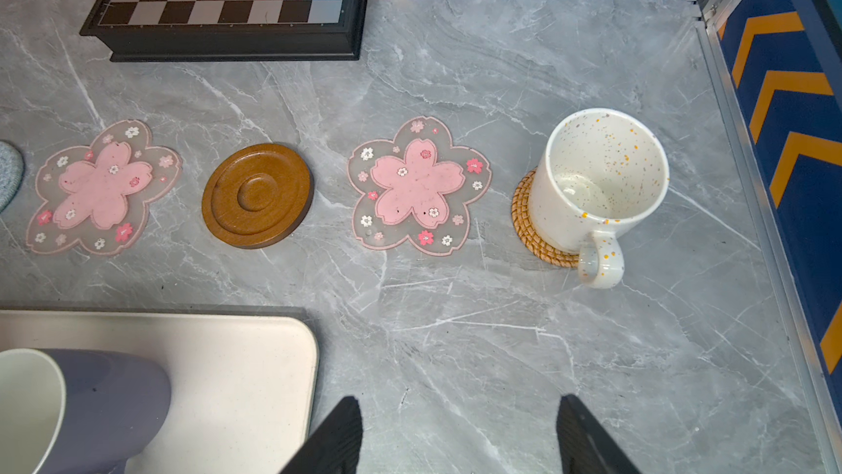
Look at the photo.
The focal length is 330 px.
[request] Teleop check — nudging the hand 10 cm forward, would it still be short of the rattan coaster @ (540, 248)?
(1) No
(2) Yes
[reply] 2
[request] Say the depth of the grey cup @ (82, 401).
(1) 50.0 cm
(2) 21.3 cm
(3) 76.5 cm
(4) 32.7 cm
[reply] 2
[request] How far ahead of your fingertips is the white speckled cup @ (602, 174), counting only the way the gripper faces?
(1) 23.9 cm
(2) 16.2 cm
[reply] 1
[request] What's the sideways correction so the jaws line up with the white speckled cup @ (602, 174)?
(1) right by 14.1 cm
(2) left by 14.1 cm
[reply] 1
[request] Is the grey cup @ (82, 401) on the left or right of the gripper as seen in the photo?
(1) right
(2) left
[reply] 2
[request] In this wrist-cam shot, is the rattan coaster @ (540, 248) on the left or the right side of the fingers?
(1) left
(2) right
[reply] 2
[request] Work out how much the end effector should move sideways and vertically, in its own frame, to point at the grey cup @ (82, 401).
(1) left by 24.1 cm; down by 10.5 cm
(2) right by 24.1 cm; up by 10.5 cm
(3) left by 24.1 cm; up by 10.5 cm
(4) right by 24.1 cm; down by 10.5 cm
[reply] 1
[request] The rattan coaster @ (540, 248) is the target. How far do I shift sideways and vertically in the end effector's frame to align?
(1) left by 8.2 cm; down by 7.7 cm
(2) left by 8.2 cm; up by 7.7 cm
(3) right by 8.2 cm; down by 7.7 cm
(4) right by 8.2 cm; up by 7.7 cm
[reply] 3
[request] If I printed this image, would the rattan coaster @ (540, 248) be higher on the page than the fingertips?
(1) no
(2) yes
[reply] 2
